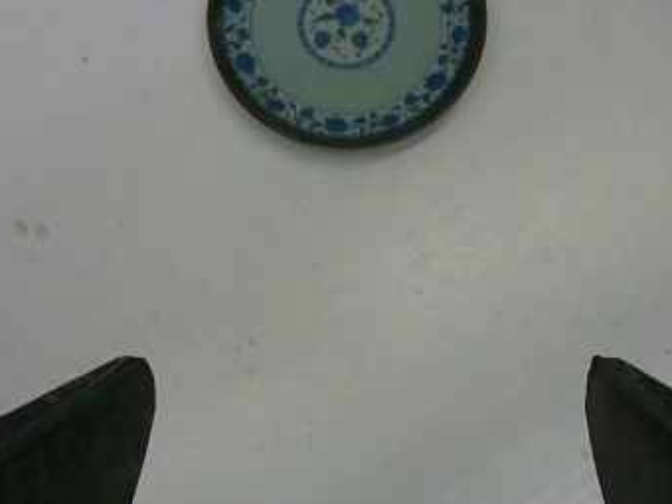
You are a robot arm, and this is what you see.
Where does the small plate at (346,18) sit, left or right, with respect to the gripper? Left.
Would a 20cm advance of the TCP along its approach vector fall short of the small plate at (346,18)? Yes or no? Yes
